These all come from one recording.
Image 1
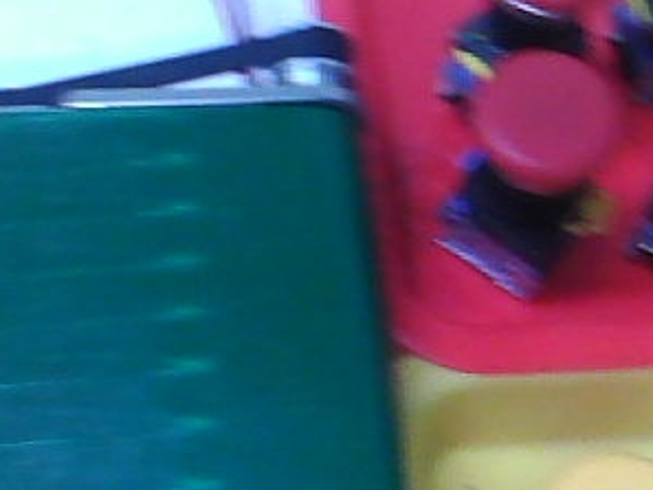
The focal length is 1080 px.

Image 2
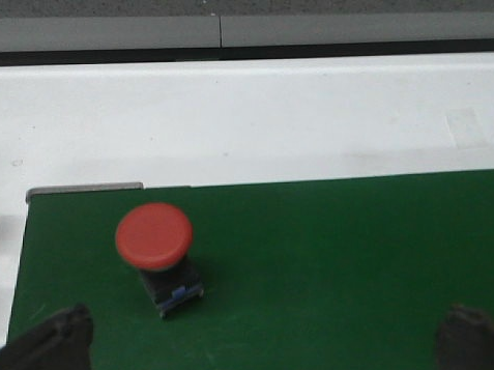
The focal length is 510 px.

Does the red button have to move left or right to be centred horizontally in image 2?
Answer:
right
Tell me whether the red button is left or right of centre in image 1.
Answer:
right
